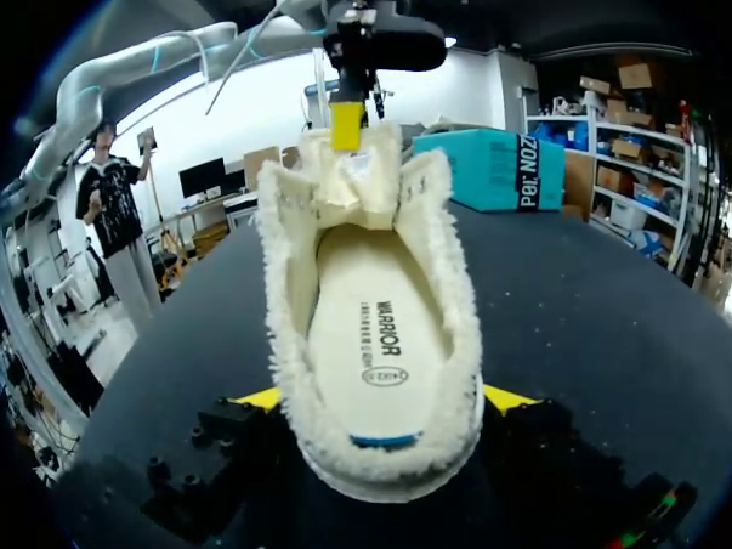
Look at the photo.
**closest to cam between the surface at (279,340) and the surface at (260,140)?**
surface at (279,340)

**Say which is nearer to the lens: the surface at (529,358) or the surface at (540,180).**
surface at (529,358)

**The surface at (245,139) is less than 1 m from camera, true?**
No.

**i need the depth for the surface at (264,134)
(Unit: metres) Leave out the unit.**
2.72

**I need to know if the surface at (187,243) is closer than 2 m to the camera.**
No.

